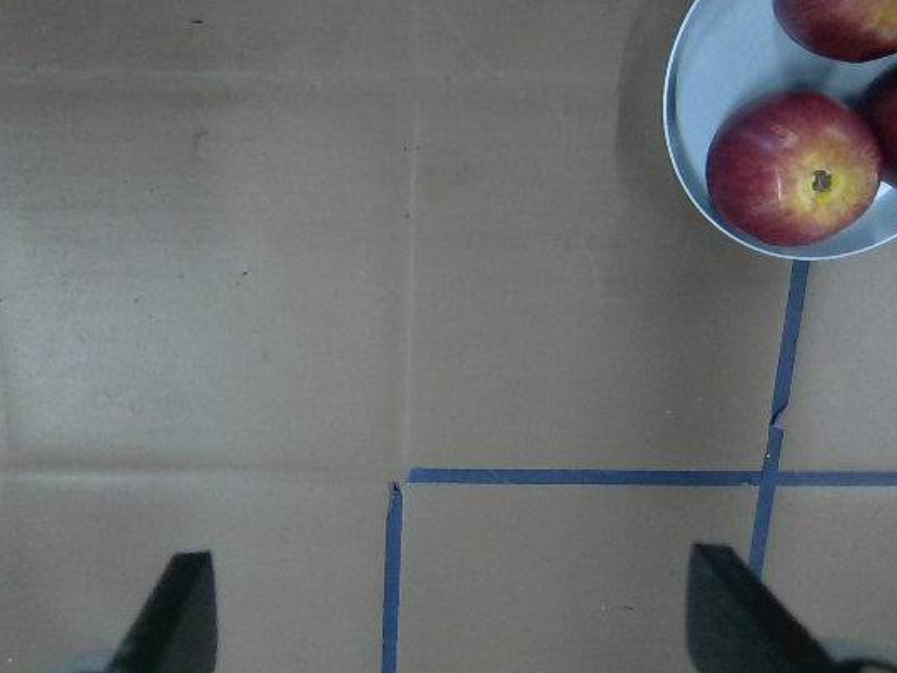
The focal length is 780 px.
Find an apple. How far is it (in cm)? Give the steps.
Pixel: (792, 166)
Edges: (794, 92), (794, 246)
Size in the image = 246 - 92 = 154 px
Physical size ~ 7.7 cm
Depth = focal length * physical size / size in the image = 780 * 7.7 / 154 = 39.0 cm
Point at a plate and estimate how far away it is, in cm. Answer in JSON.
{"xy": [732, 54], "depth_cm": 42.3}
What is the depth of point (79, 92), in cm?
42.7
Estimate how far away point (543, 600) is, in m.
0.509
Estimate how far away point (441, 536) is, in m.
0.496
